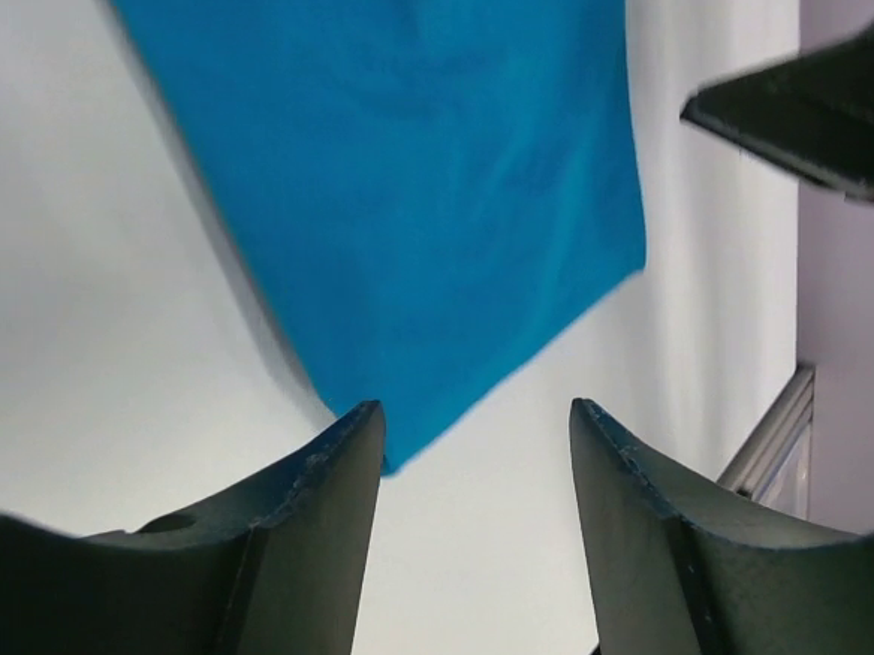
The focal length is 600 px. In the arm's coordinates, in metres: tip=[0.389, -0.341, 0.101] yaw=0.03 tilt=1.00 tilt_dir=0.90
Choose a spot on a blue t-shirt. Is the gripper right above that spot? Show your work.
Blue t-shirt: at (416, 178)
Where the gripper would land: (307, 361)
Gap right in the picture ~ 0.050 m
Gap up in the picture ~ 0.065 m
Picture right, in the arm's axes = (cos(yaw), sin(yaw)) = (cos(0.03), sin(0.03)) = (1.000, 0.030)
Picture up, in the arm's axes = (-sin(yaw), cos(yaw)) = (-0.030, 1.000)
Move = gap right * picture right + gap up * picture up = 0.050 * (1.000, 0.030) + 0.065 * (-0.030, 1.000) = (0.048, 0.067) m
New position = tip + move = (0.389, -0.341) + (0.048, 0.067) = (0.437, -0.274) m
Distance to move = sqrt(0.048**2 + 0.067**2) = 0.082 m
Lined up (within 0.02 m)? 0.082 >= 0.02, so no
